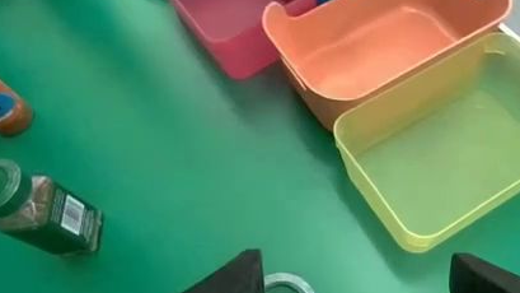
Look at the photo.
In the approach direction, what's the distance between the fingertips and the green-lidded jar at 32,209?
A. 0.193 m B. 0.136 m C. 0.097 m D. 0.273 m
A
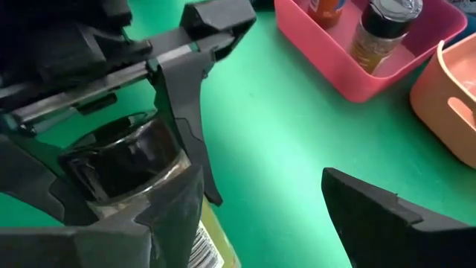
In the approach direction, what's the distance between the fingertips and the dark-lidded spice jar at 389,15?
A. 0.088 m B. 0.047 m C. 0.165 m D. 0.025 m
C
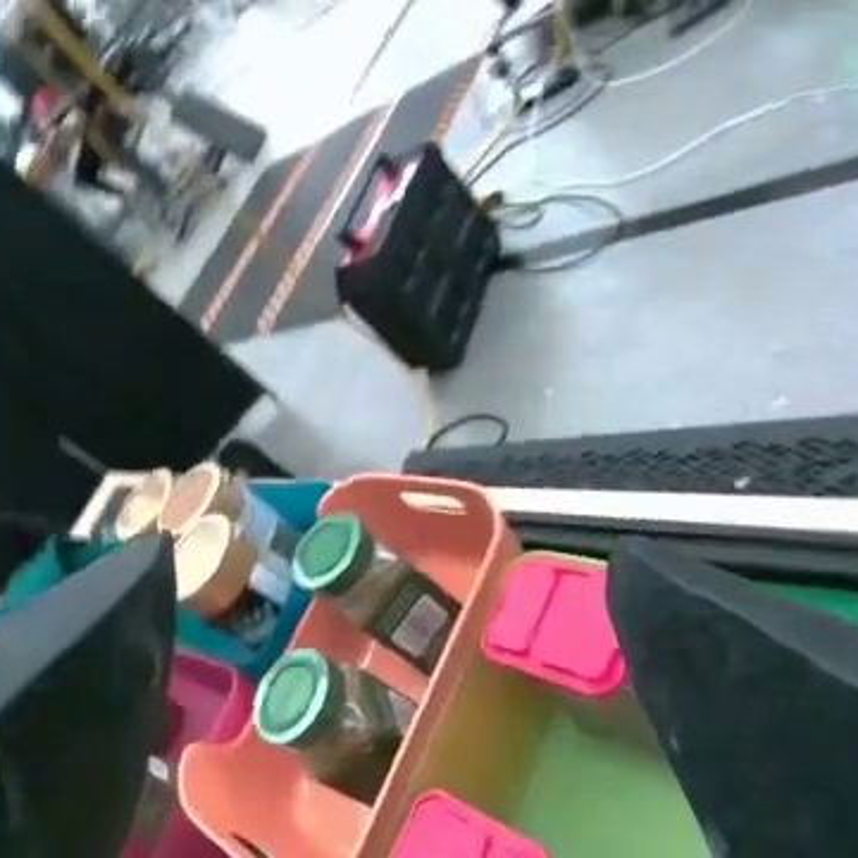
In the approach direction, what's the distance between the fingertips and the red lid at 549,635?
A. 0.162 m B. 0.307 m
A
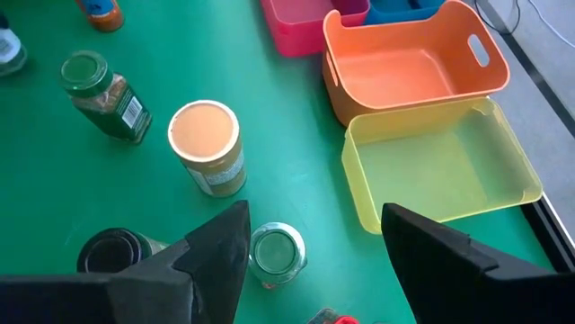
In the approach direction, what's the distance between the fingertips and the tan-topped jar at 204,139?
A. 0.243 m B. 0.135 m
B
